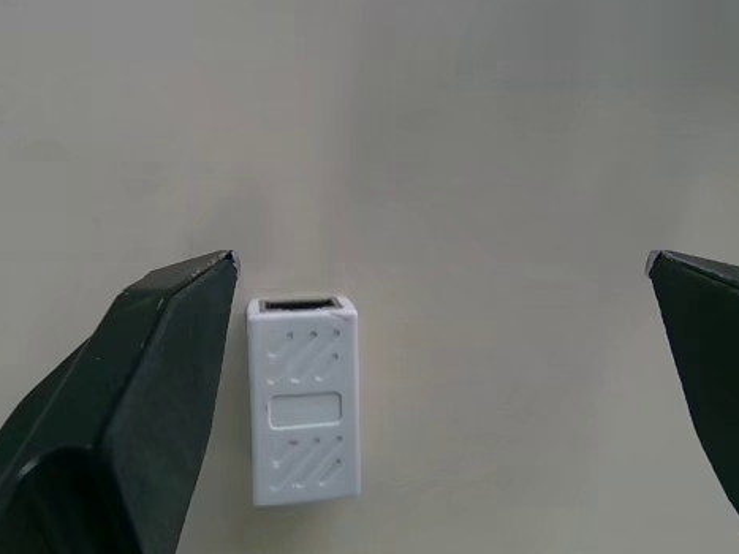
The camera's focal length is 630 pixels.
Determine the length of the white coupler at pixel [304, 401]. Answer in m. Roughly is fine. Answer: My estimate is 0.04 metres.
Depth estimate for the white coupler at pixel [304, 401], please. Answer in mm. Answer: The depth is 118 millimetres.
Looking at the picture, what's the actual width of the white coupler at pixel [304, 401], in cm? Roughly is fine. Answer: 2 centimetres, roughly.
